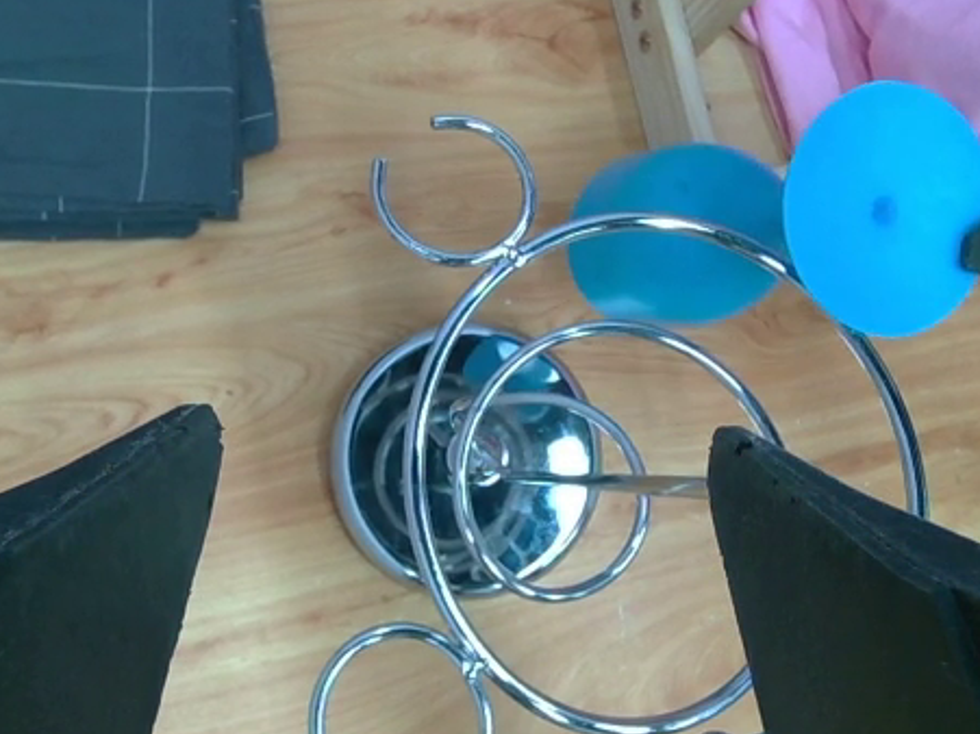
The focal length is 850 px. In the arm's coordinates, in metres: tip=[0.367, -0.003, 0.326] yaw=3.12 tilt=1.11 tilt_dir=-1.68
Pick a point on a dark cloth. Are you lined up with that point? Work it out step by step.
Dark cloth: at (64, 81)
Spot straight below the gripper: (409, 460)
Gap right in the image ~ -0.161 m
Gap up in the image ~ 0.200 m
Image right, in the arm's axes = (cos(yaw), sin(yaw)) = (cos(3.12), sin(3.12)) = (-1.000, 0.022)
Image up, in the arm's axes = (-sin(yaw), cos(yaw)) = (-0.022, -1.000)
Move = gap right * image right + gap up * image up = -0.161 * (-1.000, 0.022) + 0.200 * (-0.022, -1.000) = (0.157, -0.204) m
Target = tip + move = (0.367, -0.003) + (0.157, -0.204) = (0.524, -0.207) m
Length of the move = sqrt(0.157**2 + (-0.204)**2) = 0.257 m
Lined up (within 0.02 m)? 0.257 >= 0.02, so no
